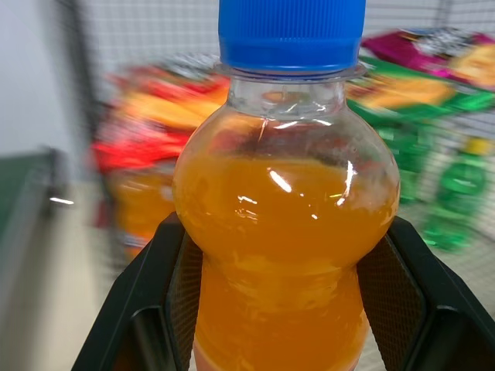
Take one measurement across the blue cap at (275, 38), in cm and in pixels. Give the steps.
Real size ≈ 2.9 cm
Edges: (219, 38), (360, 38)
Apparent size = 360 − 219 = 141 px
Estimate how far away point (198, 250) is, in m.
0.08
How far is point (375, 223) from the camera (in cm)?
6.9
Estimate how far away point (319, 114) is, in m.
0.07
